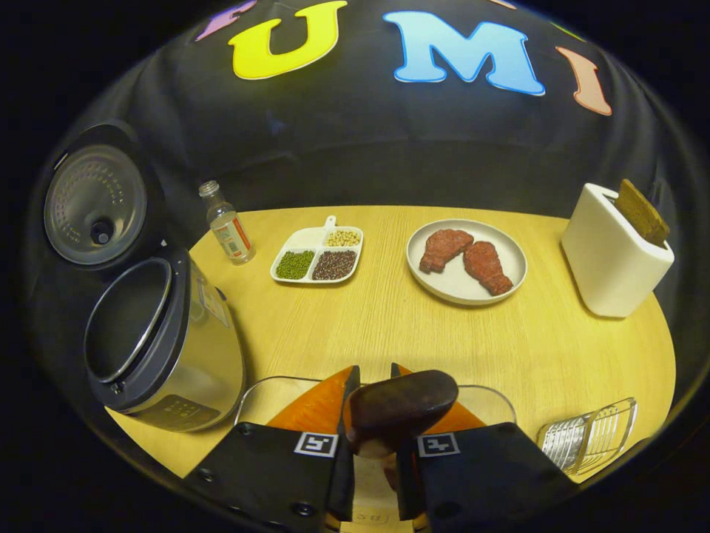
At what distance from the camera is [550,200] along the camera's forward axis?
18.50 inches

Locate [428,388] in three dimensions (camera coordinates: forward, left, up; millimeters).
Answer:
(70, -25, -48)

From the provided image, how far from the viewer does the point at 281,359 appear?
0.946 ft

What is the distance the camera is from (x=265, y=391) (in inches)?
9.60

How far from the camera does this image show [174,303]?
0.18 metres

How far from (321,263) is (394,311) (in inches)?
6.17

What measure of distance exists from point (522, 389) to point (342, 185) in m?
0.59

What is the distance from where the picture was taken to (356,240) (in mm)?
432

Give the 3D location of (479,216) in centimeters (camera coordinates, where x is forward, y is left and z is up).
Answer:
(47.3, -27.8, 13.1)

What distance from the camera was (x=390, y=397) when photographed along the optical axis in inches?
2.71

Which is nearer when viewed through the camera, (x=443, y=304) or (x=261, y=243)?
(x=443, y=304)

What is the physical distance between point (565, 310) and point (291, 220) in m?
0.61

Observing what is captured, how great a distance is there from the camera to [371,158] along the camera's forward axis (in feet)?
1.64

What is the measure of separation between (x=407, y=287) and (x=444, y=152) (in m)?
0.37

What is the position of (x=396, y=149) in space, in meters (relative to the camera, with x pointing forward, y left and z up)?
(0.473, -0.087, 0.302)

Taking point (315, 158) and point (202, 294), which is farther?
point (315, 158)

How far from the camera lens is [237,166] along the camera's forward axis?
0.54m

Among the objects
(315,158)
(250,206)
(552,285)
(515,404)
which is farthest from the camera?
(250,206)

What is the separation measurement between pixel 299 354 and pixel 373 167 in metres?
0.47

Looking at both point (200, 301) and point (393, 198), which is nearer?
point (200, 301)

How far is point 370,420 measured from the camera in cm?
6.2

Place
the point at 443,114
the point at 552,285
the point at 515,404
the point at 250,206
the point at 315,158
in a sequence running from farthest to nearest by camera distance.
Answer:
the point at 250,206 → the point at 315,158 → the point at 443,114 → the point at 552,285 → the point at 515,404

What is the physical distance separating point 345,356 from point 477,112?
58.6cm
